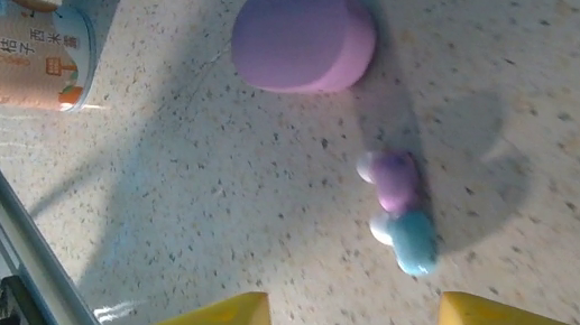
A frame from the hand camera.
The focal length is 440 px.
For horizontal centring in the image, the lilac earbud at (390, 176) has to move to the left.
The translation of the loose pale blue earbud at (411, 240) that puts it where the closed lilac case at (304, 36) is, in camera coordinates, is 3.6 cm to the left, 7.0 cm up and 1.1 cm forward.
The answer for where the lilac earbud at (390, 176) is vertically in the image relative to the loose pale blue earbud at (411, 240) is up.
